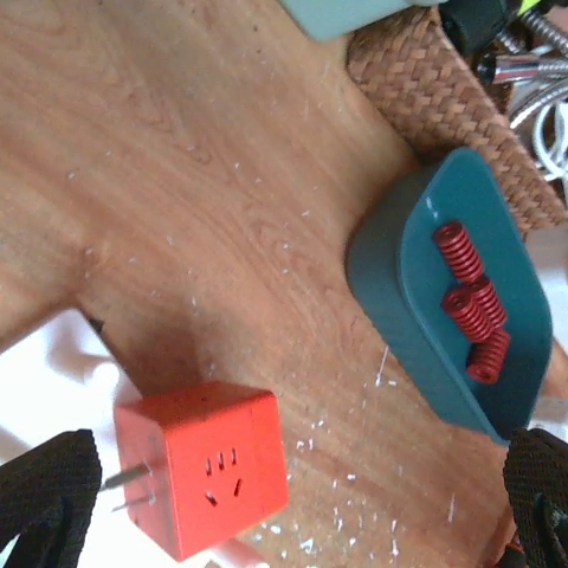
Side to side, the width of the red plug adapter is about 6.9cm.
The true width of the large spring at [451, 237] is 2.9cm.
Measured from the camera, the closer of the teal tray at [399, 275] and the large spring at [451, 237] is the teal tray.
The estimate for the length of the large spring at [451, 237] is 5.9cm.
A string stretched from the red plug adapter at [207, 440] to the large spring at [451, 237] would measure 30.9cm.
